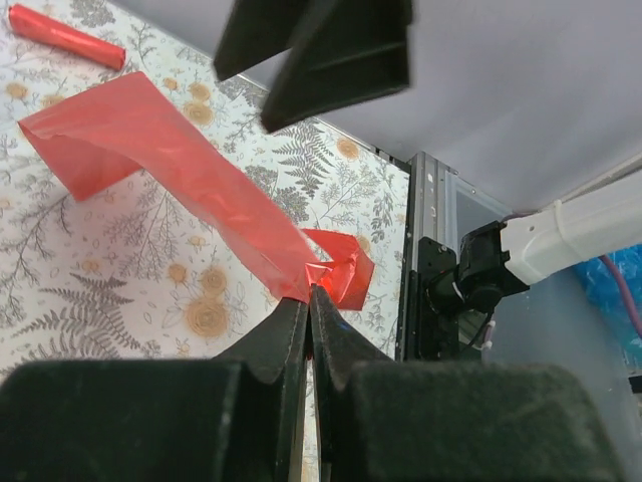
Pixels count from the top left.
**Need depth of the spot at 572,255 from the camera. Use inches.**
Roughly 15.6 in.

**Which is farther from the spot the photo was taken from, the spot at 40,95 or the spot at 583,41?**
The spot at 583,41.

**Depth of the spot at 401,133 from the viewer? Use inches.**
Roughly 27.6 in.

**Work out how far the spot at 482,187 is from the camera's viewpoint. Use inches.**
Roughly 30.4 in.

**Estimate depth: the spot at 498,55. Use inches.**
Roughly 22.2 in.

